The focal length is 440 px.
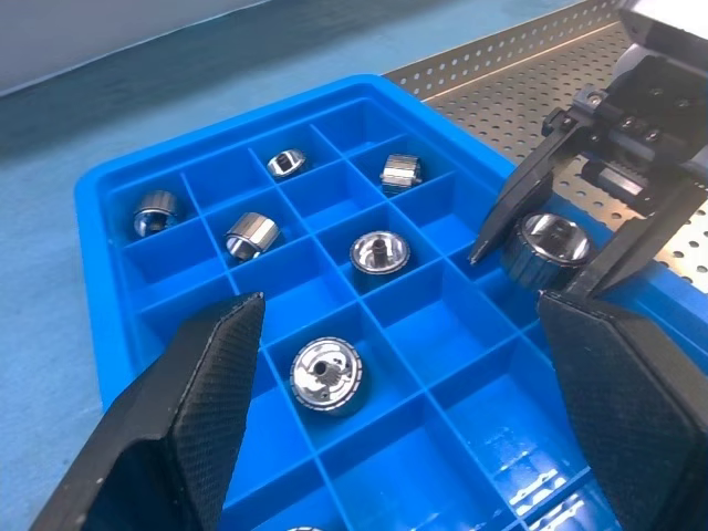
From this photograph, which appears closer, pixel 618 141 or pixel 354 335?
pixel 618 141

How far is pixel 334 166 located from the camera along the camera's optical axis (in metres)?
0.30

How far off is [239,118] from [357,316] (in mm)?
188

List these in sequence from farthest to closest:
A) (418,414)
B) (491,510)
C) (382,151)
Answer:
(382,151) > (418,414) > (491,510)

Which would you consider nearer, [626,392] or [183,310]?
[626,392]

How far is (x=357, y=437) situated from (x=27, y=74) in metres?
0.62

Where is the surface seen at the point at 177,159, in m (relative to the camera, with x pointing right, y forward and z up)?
(-0.127, 0.314, 0.078)

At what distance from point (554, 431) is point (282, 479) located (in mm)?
119

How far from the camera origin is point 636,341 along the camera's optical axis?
0.07 m

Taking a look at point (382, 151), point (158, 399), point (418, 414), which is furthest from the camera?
point (382, 151)

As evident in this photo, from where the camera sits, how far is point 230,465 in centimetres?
7.6

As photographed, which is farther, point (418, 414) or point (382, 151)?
point (382, 151)

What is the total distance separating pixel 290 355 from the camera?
0.718ft

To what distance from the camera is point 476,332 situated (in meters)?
0.23

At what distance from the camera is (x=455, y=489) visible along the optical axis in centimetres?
17.8

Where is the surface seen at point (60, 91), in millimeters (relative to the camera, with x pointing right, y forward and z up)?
(-369, 542, 223)

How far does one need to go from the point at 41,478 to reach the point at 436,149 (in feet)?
0.95

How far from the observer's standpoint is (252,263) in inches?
9.76

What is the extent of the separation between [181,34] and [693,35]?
655 millimetres

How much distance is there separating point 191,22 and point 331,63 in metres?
0.26

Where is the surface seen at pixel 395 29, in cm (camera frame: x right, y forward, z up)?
(5.5, 55.1, 30.5)

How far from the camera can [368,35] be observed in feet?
1.79

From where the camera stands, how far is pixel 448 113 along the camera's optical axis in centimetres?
41.2
